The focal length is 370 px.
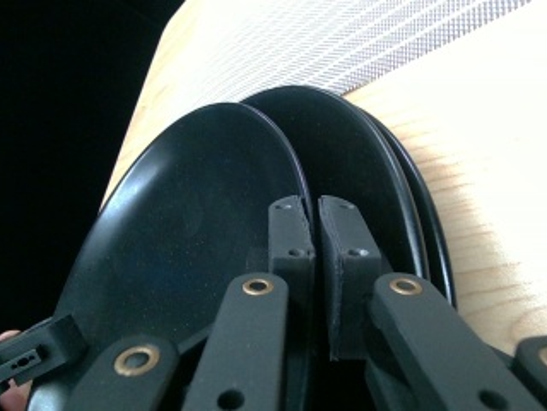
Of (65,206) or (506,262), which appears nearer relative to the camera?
(506,262)

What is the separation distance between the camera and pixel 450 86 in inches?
5.50

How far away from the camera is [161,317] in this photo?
192 millimetres

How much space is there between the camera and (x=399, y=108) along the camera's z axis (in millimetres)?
156

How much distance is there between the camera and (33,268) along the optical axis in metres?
1.112

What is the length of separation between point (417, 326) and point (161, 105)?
0.451 meters

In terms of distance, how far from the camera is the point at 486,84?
128 millimetres

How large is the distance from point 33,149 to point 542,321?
4.247 feet

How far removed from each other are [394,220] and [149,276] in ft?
0.529

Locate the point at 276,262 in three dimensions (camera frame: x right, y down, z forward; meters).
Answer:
(0.001, 0.012, 0.077)

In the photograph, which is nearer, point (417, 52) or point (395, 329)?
point (395, 329)

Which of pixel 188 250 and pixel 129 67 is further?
pixel 129 67

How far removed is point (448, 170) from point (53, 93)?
1.287 m

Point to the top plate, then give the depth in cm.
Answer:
(182, 232), 20.0 cm

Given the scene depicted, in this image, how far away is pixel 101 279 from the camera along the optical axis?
0.759ft

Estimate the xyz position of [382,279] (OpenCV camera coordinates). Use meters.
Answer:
(0.021, 0.014, 0.071)

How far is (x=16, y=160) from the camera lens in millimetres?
1080

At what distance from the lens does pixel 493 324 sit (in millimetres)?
101
